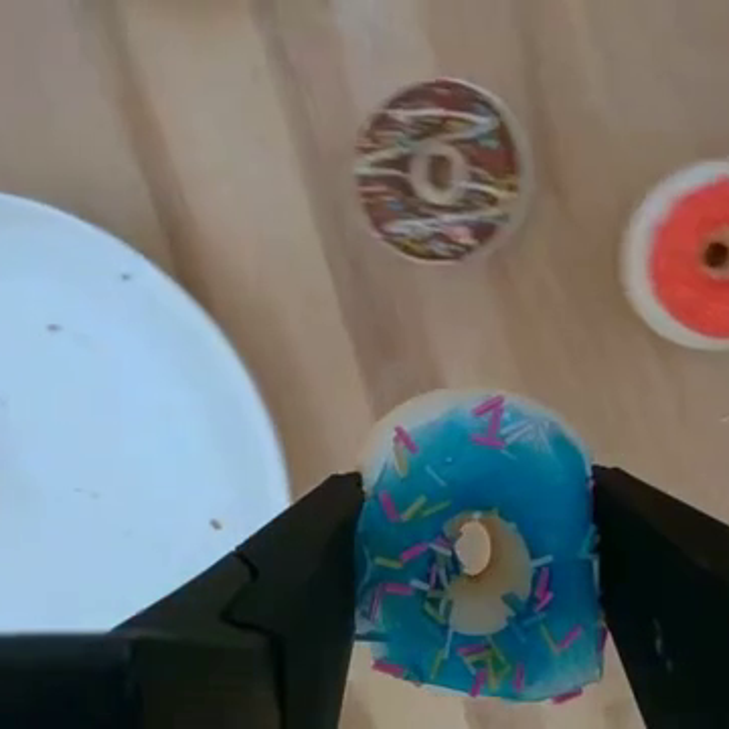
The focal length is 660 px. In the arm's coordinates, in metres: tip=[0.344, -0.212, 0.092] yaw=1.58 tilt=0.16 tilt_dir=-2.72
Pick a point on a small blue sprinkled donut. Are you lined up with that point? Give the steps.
Small blue sprinkled donut: pixel (468, 476)
Where the gripper would land: (468, 486)
Error right in the picture: about 0.000 m
Error up in the picture: about 0.008 m
Picture right, in the arm's axes = (cos(yaw), sin(yaw)) = (cos(1.58), sin(1.58)) = (-0.009, 1.000)
Picture up, in the arm's axes = (-sin(yaw), cos(yaw)) = (-1.000, -0.009)
Move = error right * picture right + error up * picture up = 0.000 * (-0.009, 1.000) + 0.008 * (-1.000, -0.009) = (-0.008, 0.000) m
New position = tip + move = (0.344, -0.212) + (-0.008, 0.000) = (0.336, -0.212) m
Length of the move = sqrt((-0.008)^2 + 0.000^2) = 0.008 m
Lined up (within 0.02 m)? 0.008 < 0.02, so yes
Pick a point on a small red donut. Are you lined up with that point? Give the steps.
Small red donut: pixel (723, 256)
Where the gripper would land: (468, 486)
Error right in the picture: about 0.069 m
Error up in the picture: about 0.036 m
Picture right, in the arm's axes = (cos(yaw), sin(yaw)) = (cos(1.58), sin(1.58)) = (-0.009, 1.000)
Picture up, in the arm's axes = (-sin(yaw), cos(yaw)) = (-1.000, -0.009)
Move = error right * picture right + error up * picture up = 0.069 * (-0.009, 1.000) + 0.036 * (-1.000, -0.009) = (-0.037, 0.069) m
New position = tip + move = (0.344, -0.212) + (-0.037, 0.069) = (0.307, -0.143) m
Length of the move = sqrt((-0.037)^2 + 0.069^2) = 0.078 m
Lined up (within 0.02 m)? 0.078 >= 0.02, so no
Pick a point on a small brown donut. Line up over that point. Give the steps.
Small brown donut: pixel (440, 167)
Where the gripper would land: (468, 486)
Error right in the picture: about -0.006 m
Error up in the picture: about 0.060 m
Picture right, in the arm's axes = (cos(yaw), sin(yaw)) = (cos(1.58), sin(1.58)) = (-0.009, 1.000)
Picture up, in the arm's axes = (-sin(yaw), cos(yaw)) = (-1.000, -0.009)
Move = error right * picture right + error up * picture up = -0.006 * (-0.009, 1.000) + 0.060 * (-1.000, -0.009) = (-0.060, -0.007) m
New position = tip + move = (0.344, -0.212) + (-0.060, -0.007) = (0.284, -0.219) m
Length of the move = sqrt((-0.060)^2 + (-0.007)^2) = 0.060 m
Lined up already (within 0.02 m)? 0.060 >= 0.02, so no
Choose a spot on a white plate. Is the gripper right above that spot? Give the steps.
White plate: pixel (21, 385)
Where the gripper would land: (468, 486)
Error right in the picture: about -0.145 m
Error up in the picture: about -0.006 m, ignoring height (the point only appears above the landing spot because of the viewpoint)
Picture right, in the arm's axes = (cos(yaw), sin(yaw)) = (cos(1.58), sin(1.58)) = (-0.009, 1.000)
Picture up, in the arm's axes = (-sin(yaw), cos(yaw)) = (-1.000, -0.009)
Move = error right * picture right + error up * picture up = -0.145 * (-0.009, 1.000) + (-0.006) * (-1.000, -0.009) = (0.007, -0.145) m
New position = tip + move = (0.344, -0.212) + (0.007, -0.145) = (0.351, -0.357) m
Length of the move = sqrt(0.007^2 + (-0.145)^2) = 0.145 m
Lined up (within 0.02 m)? 0.145 >= 0.02, so no
